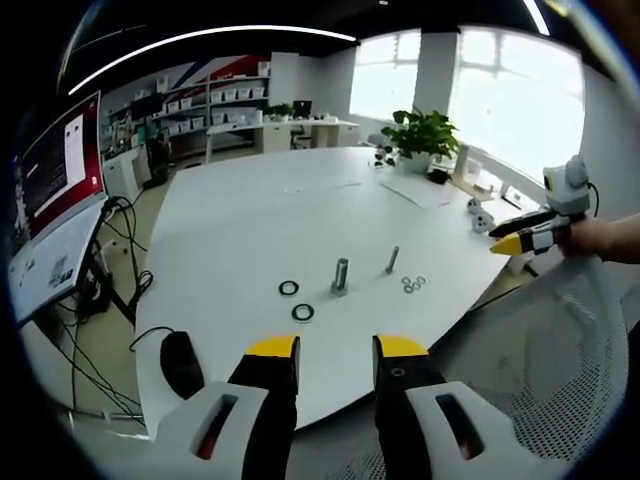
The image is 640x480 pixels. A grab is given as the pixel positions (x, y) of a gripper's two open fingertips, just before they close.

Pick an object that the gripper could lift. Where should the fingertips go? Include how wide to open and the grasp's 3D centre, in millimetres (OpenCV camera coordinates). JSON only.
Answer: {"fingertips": [[330, 271], [352, 275]], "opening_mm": 38, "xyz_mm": [15, 50, 350]}

